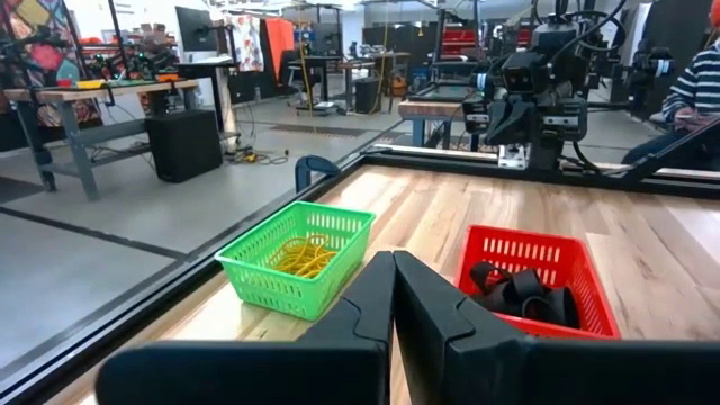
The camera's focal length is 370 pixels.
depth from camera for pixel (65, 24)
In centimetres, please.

300

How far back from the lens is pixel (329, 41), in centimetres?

501

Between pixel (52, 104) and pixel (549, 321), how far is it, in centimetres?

367

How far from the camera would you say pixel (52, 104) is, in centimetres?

278

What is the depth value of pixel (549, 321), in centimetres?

30

